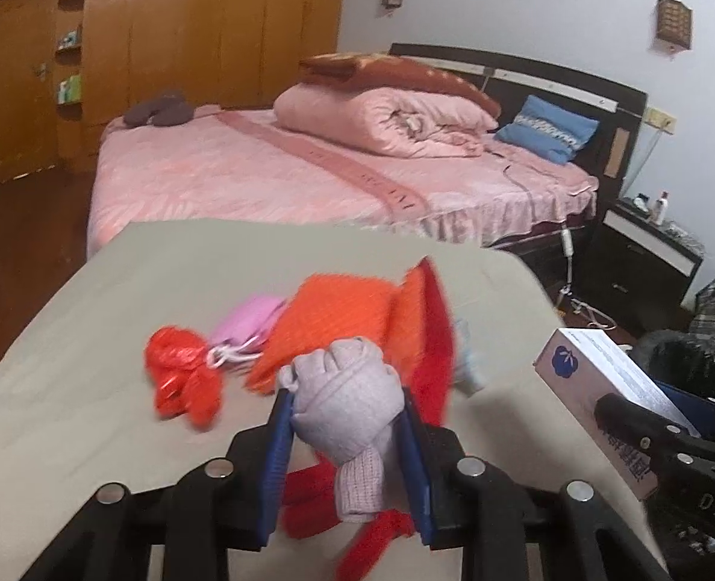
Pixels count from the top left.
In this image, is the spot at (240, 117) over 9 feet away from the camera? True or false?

false

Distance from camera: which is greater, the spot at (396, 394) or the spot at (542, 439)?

the spot at (542, 439)

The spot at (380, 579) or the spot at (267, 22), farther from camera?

the spot at (267, 22)

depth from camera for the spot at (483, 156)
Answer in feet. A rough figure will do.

5 feet

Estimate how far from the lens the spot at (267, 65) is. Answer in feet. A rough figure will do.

9 feet

